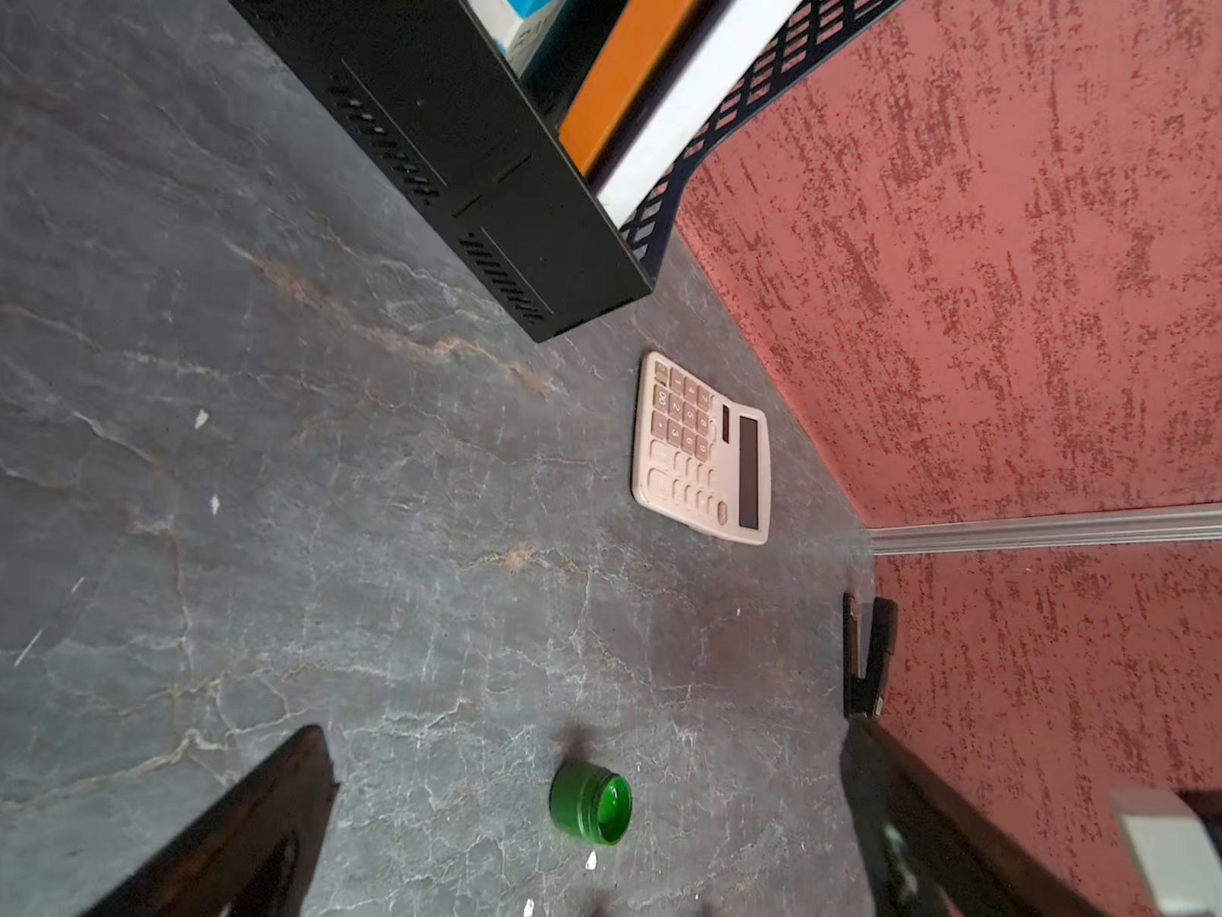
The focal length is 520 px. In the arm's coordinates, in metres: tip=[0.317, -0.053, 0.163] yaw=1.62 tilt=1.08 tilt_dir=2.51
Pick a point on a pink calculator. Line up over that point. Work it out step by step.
Pink calculator: at (703, 448)
Going straight down, the gripper lands at: (275, 681)
Offset right in the image ≈ 0.288 m
Offset up in the image ≈ 0.143 m
Image right, in the arm's axes = (cos(yaw), sin(yaw)) = (cos(1.62), sin(1.62)) = (-0.049, 0.999)
Image up, in the arm's axes = (-sin(yaw), cos(yaw)) = (-0.999, -0.049)
Move = offset right × image right + offset up × image up = 0.288 × (-0.049, 0.999) + 0.143 × (-0.999, -0.049) = (-0.157, 0.281) m
New position = tip + move = (0.317, -0.053) + (-0.157, 0.281) = (0.160, 0.228) m
Length of the move = √((-0.157)² + 0.281²) = 0.322 m
Lined up to begin with (within 0.02 m)? 0.322 ≥ 0.02, so no
